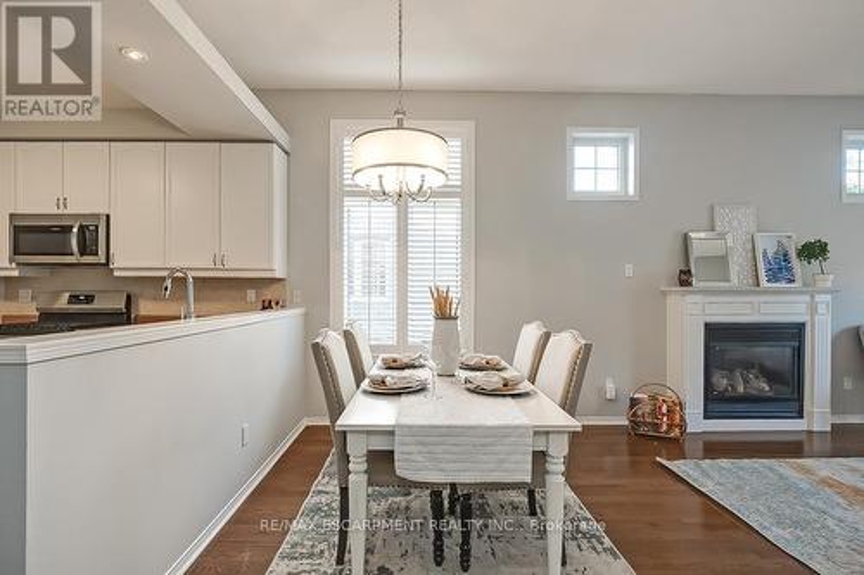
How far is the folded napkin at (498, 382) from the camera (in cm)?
223.4
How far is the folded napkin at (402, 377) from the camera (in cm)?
225.6
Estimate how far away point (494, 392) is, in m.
2.151
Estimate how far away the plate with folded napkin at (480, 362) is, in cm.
277.3
